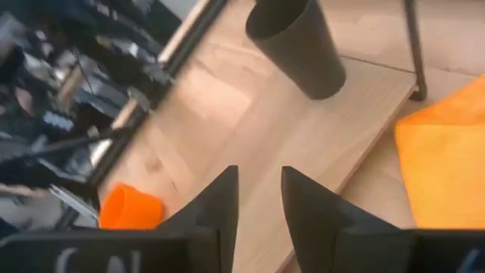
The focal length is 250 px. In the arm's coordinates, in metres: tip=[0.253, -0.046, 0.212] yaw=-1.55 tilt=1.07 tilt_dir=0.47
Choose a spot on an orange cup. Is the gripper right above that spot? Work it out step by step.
Orange cup: at (132, 208)
Spot straight below the gripper: (384, 241)
Error right in the picture ≈ -0.378 m
Error up in the picture ≈ 0.079 m
Picture right, in the arm's axes = (cos(yaw), sin(yaw)) = (cos(-1.55), sin(-1.55)) = (0.021, -1.000)
Picture up, in the arm's axes = (-sin(yaw), cos(yaw)) = (1.000, 0.021)
Move = error right × picture right + error up × picture up = -0.378 × (0.021, -1.000) + 0.079 × (1.000, 0.021) = (0.071, 0.380) m
New position = tip + move = (0.253, -0.046) + (0.071, 0.380) = (0.324, 0.334) m
Length of the move = √(0.071² + 0.380²) = 0.387 m
Lined up (within 0.02 m)? 0.387 ≥ 0.02, so no
